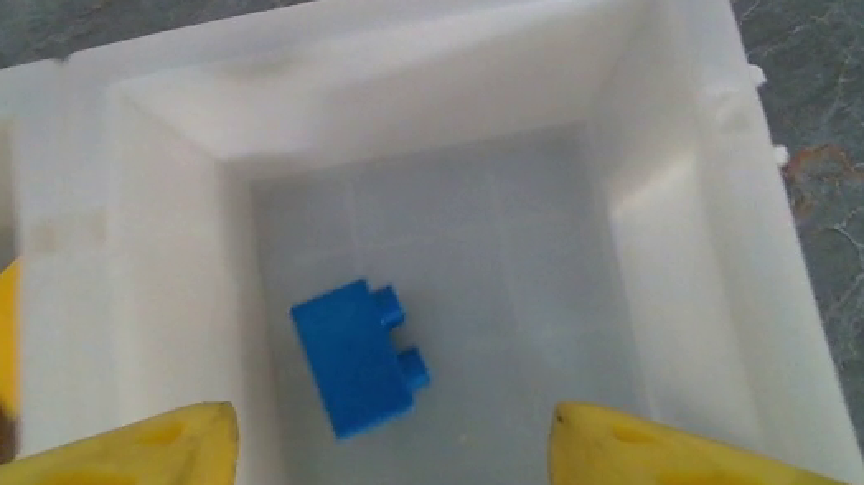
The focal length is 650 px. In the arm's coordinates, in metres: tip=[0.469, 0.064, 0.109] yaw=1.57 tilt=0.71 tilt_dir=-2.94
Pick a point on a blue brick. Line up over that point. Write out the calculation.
Blue brick: at (356, 360)
Where the gripper would land: (447, 392)
Offset right in the picture ~ -0.019 m
Offset up in the picture ~ 0.009 m
Picture right, in the arm's axes = (cos(yaw), sin(yaw)) = (cos(1.57), sin(1.57)) = (0.001, 1.000)
Picture up, in the arm's axes = (-sin(yaw), cos(yaw)) = (-1.000, 0.001)
Move = offset right * picture right + offset up * picture up = -0.019 * (0.001, 1.000) + 0.009 * (-1.000, 0.001) = (-0.009, -0.019) m
New position = tip + move = (0.469, 0.064) + (-0.009, -0.019) = (0.460, 0.045) m
Length of the move = sqrt((-0.009)**2 + (-0.019)**2) = 0.021 m
Lined up before the move (within 0.02 m)? 0.021 >= 0.02, so no
